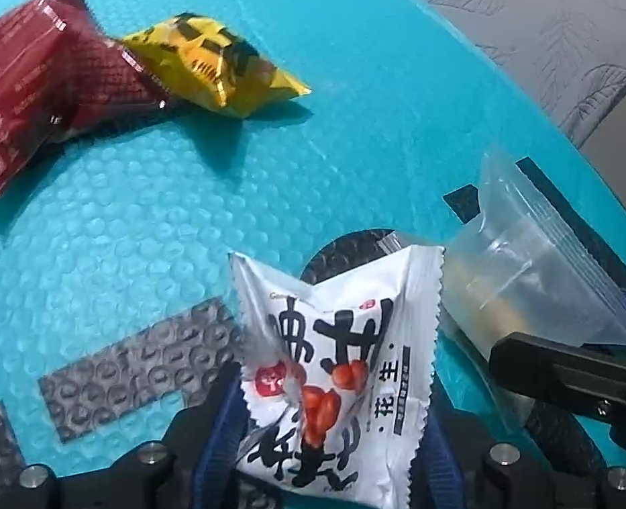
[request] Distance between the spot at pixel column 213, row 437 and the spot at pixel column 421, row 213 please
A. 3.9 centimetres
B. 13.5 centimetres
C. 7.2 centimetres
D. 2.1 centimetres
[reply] B. 13.5 centimetres
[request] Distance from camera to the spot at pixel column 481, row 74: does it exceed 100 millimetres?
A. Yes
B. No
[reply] A. Yes
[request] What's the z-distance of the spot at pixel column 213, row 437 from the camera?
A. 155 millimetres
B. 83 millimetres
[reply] B. 83 millimetres
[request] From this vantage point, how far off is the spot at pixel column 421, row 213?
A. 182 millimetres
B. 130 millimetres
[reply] A. 182 millimetres
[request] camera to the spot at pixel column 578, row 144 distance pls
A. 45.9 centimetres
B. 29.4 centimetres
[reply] A. 45.9 centimetres
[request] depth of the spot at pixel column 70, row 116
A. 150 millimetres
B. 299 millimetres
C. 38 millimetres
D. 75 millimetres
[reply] A. 150 millimetres
